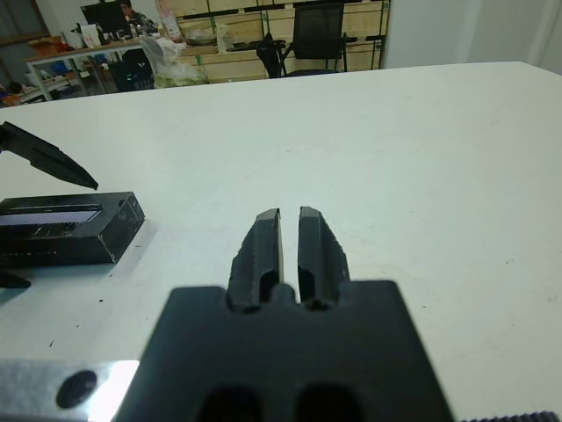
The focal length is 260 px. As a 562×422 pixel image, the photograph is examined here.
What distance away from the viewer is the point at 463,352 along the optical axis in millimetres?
121

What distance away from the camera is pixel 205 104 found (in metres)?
0.50

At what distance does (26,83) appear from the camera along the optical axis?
12.217 feet

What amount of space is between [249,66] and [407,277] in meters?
3.01

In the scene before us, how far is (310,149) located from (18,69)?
5.61 metres

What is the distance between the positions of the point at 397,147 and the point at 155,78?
9.952 ft

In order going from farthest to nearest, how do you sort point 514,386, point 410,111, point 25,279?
point 410,111 > point 25,279 > point 514,386

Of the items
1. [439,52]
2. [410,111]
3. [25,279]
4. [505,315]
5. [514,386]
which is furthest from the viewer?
[439,52]

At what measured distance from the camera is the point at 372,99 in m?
0.43

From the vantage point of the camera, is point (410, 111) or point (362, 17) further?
point (362, 17)

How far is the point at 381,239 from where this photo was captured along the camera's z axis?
18.4 centimetres

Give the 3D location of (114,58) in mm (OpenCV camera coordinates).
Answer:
(-2607, -2482, 3810)

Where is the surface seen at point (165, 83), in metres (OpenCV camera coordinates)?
(-1.216, -1.382, 2.534)

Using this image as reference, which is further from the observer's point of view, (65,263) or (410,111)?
(410,111)

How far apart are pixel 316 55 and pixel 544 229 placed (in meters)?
2.66

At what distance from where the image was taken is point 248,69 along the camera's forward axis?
8.728 feet

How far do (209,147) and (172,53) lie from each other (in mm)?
2990

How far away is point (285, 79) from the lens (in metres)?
0.60

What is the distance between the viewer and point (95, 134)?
0.42 metres

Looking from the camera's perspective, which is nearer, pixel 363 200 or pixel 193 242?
pixel 193 242

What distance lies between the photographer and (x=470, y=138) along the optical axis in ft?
0.96

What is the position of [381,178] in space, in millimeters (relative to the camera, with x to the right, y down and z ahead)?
(86, -44, 244)

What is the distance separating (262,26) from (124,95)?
8.947 ft
